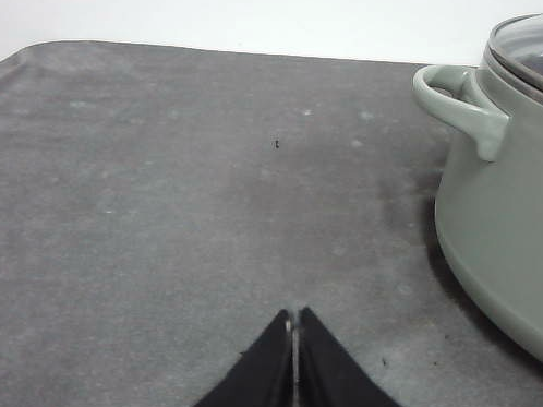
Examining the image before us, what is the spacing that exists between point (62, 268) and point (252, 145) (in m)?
0.212

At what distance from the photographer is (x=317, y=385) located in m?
0.090

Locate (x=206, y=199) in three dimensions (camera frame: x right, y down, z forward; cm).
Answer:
(-5.0, -0.3, 39.0)

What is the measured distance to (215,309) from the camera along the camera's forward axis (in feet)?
0.950

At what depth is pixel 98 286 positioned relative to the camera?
0.997 ft

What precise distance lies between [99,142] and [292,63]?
32.6cm

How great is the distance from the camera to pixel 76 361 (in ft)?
0.845

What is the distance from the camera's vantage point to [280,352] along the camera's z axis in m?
0.103

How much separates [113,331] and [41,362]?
0.119 feet

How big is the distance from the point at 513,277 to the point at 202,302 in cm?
17.0

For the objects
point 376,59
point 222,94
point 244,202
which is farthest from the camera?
point 376,59

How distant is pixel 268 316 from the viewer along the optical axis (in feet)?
0.936

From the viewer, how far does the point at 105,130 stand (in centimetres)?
48.7

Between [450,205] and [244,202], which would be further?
[244,202]

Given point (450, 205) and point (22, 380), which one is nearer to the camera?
point (22, 380)

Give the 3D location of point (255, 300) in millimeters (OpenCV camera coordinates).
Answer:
(-9, 58, 296)

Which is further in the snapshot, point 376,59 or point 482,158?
point 376,59

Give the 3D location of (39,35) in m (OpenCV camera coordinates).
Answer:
(-0.326, -0.237, 0.724)

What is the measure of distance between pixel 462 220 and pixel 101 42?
0.627 m

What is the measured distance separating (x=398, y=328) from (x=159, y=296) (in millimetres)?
140

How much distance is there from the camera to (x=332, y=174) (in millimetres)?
430

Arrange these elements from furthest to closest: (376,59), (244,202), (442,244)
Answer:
(376,59)
(244,202)
(442,244)

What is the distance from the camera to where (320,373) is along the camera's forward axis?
0.094m
